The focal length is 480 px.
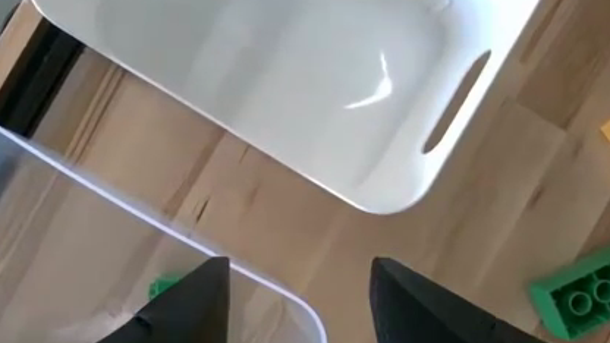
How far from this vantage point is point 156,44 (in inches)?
10.70

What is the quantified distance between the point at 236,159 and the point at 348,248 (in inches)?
3.34

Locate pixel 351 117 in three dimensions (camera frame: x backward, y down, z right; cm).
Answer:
(-28.6, -3.1, 2.6)

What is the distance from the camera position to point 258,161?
280 mm

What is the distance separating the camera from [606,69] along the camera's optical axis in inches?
12.23

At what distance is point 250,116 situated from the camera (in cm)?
27.8

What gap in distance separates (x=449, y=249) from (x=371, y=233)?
0.049m

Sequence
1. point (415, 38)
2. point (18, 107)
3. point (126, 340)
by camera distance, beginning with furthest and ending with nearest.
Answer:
point (415, 38), point (18, 107), point (126, 340)

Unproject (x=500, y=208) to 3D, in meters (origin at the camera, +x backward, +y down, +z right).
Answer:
(-0.298, 0.023, 0.118)

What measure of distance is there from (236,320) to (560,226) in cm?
20.6

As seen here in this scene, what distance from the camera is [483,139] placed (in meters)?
0.299

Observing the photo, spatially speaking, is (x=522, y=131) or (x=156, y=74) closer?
(x=156, y=74)

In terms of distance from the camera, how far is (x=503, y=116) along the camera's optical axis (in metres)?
0.301

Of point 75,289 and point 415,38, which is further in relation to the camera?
point 415,38

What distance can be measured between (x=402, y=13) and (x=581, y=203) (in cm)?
15.9

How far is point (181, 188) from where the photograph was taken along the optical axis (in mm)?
273

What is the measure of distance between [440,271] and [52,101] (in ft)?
0.823

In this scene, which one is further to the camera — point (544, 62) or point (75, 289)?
point (544, 62)

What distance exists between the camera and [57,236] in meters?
0.262

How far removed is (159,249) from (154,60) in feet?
0.360

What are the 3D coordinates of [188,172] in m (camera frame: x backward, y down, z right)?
(-0.274, 0.001, -0.069)

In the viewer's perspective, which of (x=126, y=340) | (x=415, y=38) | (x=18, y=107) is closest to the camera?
(x=126, y=340)

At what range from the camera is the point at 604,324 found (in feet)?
0.994
